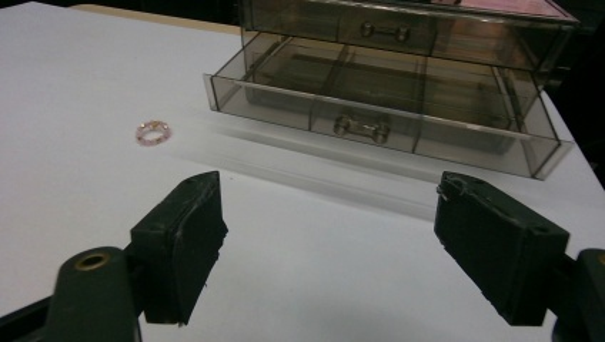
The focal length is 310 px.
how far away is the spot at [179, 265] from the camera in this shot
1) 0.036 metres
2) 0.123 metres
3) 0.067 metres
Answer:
3
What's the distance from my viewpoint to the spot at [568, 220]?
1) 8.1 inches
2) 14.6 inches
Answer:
1
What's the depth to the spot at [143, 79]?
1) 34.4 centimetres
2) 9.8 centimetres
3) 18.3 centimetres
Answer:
1
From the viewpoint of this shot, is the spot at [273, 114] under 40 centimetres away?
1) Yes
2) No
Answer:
1
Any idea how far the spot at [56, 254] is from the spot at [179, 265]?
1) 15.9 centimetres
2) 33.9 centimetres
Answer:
1
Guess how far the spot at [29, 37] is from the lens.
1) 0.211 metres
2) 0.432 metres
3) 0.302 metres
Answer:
2
